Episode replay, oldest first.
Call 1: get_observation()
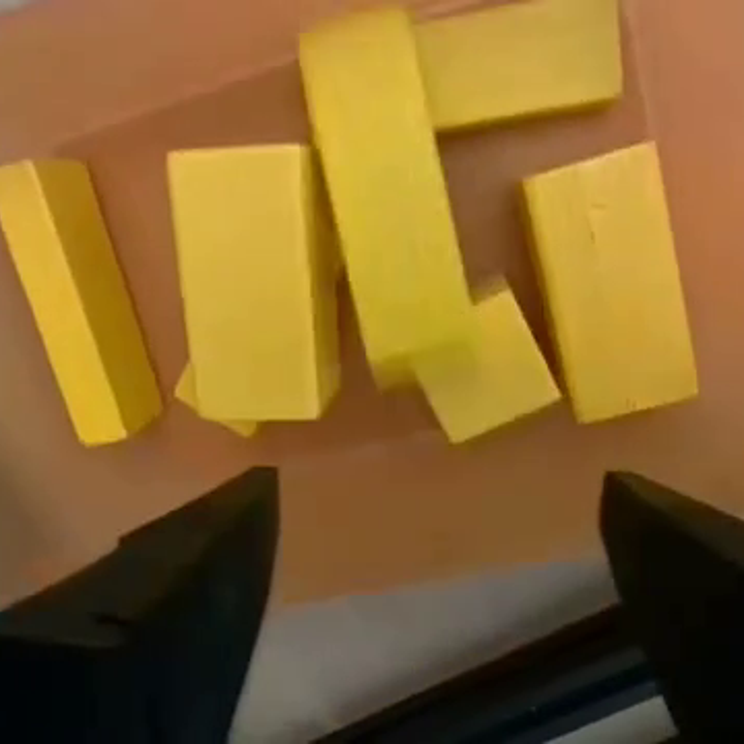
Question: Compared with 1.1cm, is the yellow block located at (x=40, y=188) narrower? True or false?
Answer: false

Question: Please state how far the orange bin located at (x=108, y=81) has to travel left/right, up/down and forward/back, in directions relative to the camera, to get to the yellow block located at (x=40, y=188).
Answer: left: 1cm, then down: 4cm, then back: 2cm

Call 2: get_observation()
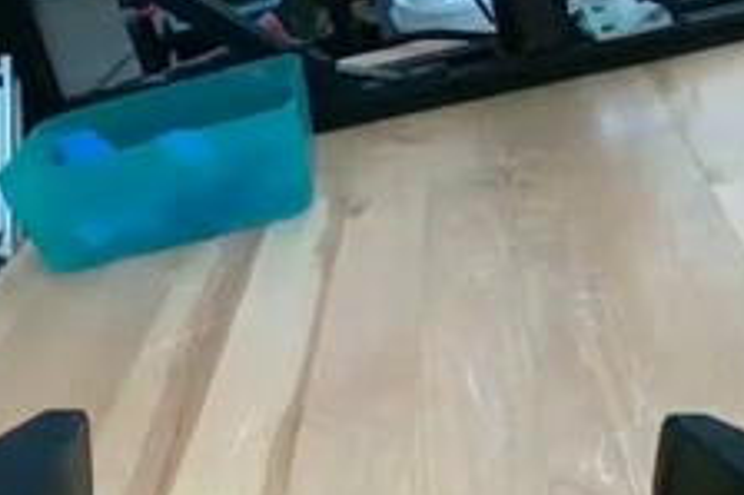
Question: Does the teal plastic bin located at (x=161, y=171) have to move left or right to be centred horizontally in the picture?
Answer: right

